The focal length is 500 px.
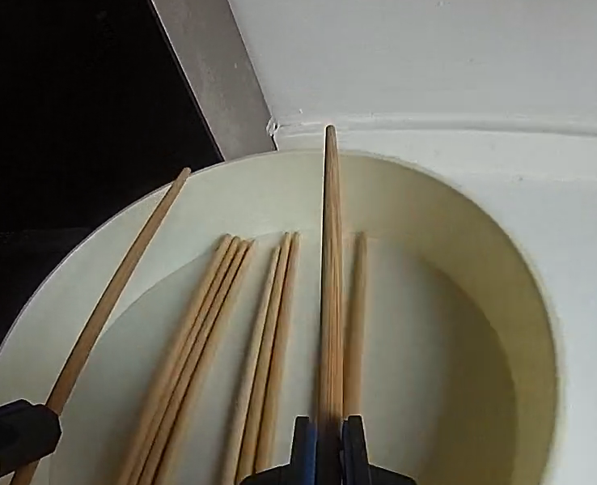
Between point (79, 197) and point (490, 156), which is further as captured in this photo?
point (79, 197)

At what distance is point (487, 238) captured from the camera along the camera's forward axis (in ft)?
0.712

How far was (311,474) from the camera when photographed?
93mm

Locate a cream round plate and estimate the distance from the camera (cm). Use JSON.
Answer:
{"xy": [525, 336], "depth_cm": 19.2}

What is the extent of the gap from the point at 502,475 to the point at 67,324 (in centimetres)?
26.2

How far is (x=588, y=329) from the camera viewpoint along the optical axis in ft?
0.799

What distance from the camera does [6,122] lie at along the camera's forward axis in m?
0.367

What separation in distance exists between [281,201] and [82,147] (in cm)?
17.4

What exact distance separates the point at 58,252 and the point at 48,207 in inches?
1.90

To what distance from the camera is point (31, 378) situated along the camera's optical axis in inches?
10.26

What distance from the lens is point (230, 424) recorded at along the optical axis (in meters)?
0.237

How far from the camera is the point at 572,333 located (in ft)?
0.805

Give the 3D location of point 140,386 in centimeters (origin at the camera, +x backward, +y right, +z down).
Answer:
(-27.3, -9.4, 8.2)

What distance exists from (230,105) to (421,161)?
14.7 centimetres

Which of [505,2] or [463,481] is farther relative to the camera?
[505,2]

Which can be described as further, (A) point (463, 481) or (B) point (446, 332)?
(B) point (446, 332)

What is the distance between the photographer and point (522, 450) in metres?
0.177

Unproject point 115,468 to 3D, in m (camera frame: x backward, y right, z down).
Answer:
(-0.237, -0.102, 0.119)
